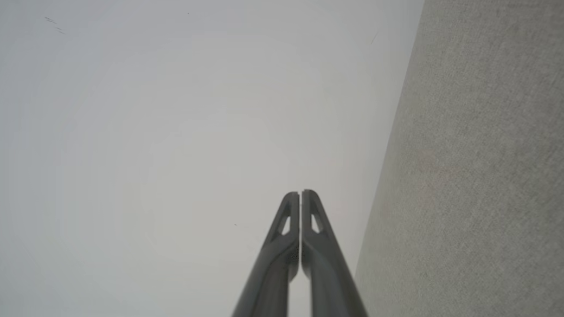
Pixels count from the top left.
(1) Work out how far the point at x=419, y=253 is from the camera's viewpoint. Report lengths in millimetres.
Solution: ~282 millimetres
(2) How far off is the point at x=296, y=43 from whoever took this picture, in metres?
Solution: ~0.52 metres
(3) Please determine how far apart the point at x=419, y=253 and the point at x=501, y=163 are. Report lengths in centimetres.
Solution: ~15 centimetres
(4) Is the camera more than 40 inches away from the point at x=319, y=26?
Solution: no
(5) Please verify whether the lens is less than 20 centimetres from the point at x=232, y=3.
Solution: no
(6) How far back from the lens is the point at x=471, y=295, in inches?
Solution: ~8 inches
